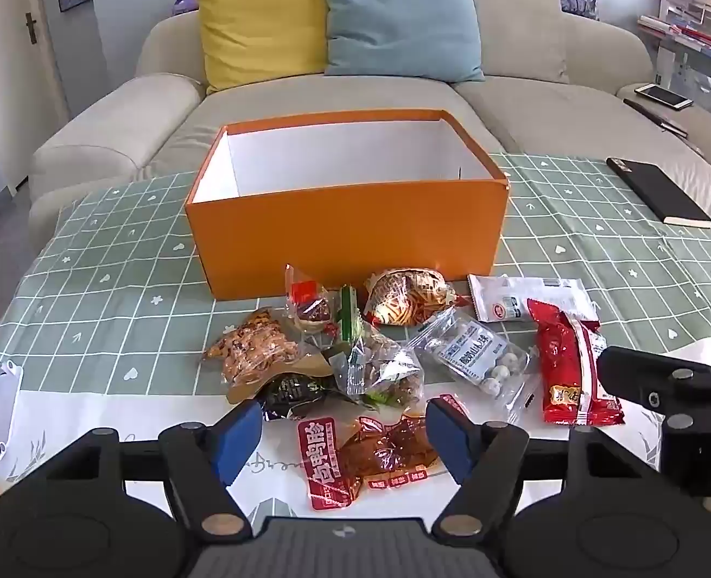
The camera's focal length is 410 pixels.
distance camera the yellow cushion at <260, 18>
Tell me briefly.
=> The camera is 965 mm from the yellow cushion at <260, 18>.
distance camera the stand at <0, 400>
Tell me briefly.
=> The camera is 290 mm from the stand at <0, 400>.
distance camera the red sausage packet at <572, 370>
Tell me briefly.
=> The camera is 295 mm from the red sausage packet at <572, 370>.
distance camera the red label at <303, 291>
Tell me briefly.
=> The camera is 351 mm from the red label at <303, 291>.
distance camera the black notebook at <658, 192>
Tell me briefly.
=> The camera is 564 mm from the black notebook at <658, 192>.
